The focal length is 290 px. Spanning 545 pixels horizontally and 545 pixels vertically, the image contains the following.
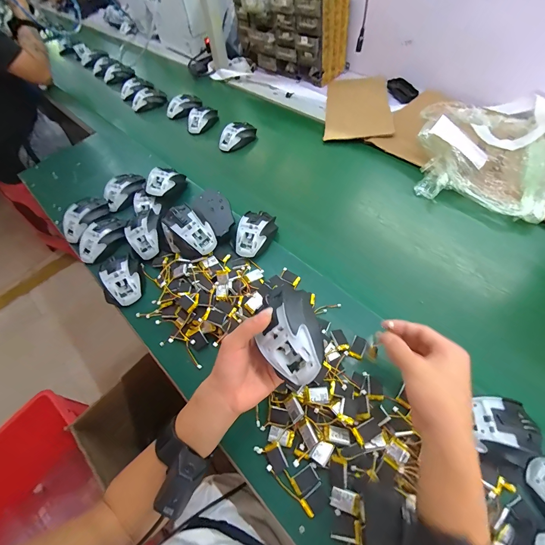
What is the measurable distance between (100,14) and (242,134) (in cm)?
145.0

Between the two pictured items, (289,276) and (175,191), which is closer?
(289,276)

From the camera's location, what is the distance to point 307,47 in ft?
2.810

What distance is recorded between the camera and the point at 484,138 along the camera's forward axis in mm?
689

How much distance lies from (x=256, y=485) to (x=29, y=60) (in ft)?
4.934

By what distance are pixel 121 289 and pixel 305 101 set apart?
2.519ft

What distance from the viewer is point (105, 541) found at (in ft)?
0.980

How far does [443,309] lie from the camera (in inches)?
19.93

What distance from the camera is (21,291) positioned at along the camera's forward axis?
1.714 metres

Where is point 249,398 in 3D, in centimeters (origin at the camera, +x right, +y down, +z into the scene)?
(-2.6, 14.1, 32.2)

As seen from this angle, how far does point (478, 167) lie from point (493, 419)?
0.500 m

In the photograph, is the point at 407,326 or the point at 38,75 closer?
the point at 407,326

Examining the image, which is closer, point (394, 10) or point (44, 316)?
point (394, 10)

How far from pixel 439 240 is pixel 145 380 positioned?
777 mm

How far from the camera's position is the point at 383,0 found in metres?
0.808

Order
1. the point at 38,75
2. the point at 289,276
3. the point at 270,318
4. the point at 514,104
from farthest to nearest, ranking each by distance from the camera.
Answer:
the point at 38,75, the point at 514,104, the point at 289,276, the point at 270,318

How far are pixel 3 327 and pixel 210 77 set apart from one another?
158.3 centimetres

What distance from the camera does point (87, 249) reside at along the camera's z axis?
602mm

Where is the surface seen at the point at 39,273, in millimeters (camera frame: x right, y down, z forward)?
(-1425, 4, 1756)

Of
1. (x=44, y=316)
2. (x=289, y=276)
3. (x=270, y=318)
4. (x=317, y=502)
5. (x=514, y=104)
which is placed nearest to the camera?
(x=270, y=318)

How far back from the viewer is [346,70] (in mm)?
978

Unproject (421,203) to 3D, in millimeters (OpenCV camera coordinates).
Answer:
(317, -148, 613)

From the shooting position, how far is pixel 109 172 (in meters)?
0.832
